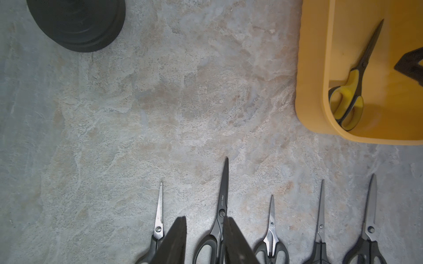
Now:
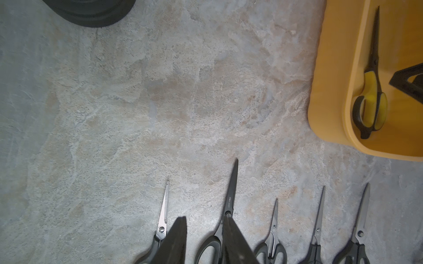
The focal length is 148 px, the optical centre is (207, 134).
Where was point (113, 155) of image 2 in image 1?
[111, 162]
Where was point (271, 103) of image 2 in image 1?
[256, 101]
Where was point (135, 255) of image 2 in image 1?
[136, 254]
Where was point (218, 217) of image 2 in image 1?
[213, 216]
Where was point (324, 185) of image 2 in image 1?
[322, 179]
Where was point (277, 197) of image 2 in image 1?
[273, 194]
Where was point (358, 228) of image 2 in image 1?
[368, 223]
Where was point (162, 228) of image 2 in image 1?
[159, 228]
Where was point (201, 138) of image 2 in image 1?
[190, 140]
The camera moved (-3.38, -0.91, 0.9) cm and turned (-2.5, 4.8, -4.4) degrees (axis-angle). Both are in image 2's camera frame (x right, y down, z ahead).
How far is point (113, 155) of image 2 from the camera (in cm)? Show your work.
Match in image 1: (111, 162)
Lens distortion: small
Corrected for the turn = (111, 162) rotated by (2.5, -4.8, 4.4) degrees = (91, 149)
Parallax in x = 91 − 113 = -22 px
Pixels from centre = 91 − 207 = -116 px
Depth = (focal length × move right − pixels from centre × move ahead) / parallax = (148 × (-3.38) − (-116) × 0.9) / (-22) = (-500.24 − (-104.4)) / (-22) = -395.84 / (-22) = 18.0 cm
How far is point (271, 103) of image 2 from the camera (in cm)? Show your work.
Match in image 1: (256, 101)
Lens distortion: small
Corrected for the turn = (256, 101) rotated by (2.5, -4.8, 4.4) degrees = (246, 98)
Parallax in x = 246 − 271 = -25 px
Pixels from centre = 246 − 207 = 39 px
Depth = (focal length × move right − pixels from centre × move ahead) / parallax = (148 × (-3.38) − 39 × 0.9) / (-25) = (-500.24 − 35.1) / (-25) = -535.34 / (-25) = 21.4 cm
